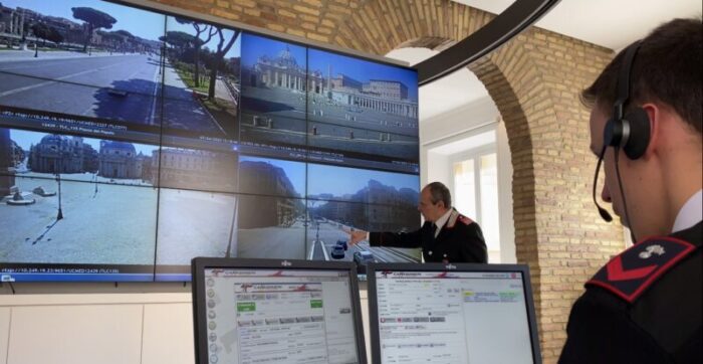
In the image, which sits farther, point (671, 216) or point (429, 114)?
point (429, 114)

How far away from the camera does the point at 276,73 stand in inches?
143

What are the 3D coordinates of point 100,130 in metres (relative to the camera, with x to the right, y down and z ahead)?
(-1.37, -0.28, 2.94)

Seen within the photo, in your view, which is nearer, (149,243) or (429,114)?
(149,243)

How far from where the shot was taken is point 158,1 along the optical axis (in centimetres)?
397

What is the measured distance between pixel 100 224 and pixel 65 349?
743mm

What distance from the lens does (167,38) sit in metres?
3.27

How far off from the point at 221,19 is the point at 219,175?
1.03 m

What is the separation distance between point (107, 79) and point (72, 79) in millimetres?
178

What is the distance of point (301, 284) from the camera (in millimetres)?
1344

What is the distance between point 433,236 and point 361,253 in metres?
0.56

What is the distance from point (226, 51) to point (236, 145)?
62 centimetres

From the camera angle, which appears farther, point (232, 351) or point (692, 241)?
point (232, 351)

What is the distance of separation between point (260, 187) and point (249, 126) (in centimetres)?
41

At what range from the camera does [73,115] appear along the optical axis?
287cm

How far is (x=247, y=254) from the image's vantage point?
134 inches

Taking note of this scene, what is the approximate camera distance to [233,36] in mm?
3508

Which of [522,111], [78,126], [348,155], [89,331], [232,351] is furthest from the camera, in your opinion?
[522,111]

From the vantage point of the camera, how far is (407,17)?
5438mm

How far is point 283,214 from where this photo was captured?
11.6ft

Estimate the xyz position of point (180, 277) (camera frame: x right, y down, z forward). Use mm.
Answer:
(-983, 545, 3074)

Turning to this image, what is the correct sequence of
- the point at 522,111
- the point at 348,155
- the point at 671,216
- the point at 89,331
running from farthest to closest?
the point at 522,111 → the point at 348,155 → the point at 89,331 → the point at 671,216

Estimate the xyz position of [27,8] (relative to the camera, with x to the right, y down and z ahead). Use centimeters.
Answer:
(-176, -94, 292)
